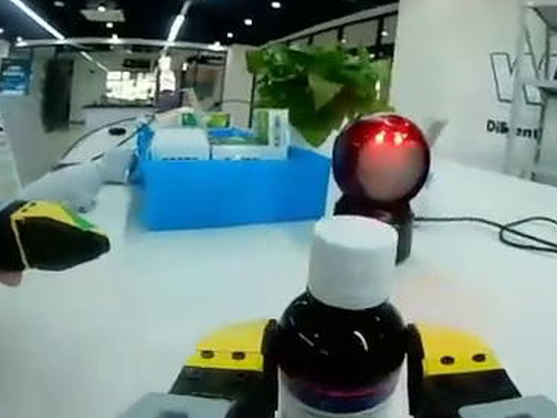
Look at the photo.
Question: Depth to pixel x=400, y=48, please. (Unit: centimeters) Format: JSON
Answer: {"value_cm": 289.7}

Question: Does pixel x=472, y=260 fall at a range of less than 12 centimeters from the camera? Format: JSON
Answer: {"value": false}

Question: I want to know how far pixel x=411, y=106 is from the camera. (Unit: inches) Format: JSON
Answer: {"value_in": 113.8}

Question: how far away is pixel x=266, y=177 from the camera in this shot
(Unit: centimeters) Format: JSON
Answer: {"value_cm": 36.1}

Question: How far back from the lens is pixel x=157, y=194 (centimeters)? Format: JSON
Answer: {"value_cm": 32.6}

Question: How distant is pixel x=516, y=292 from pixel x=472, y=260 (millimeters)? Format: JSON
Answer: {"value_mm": 72}

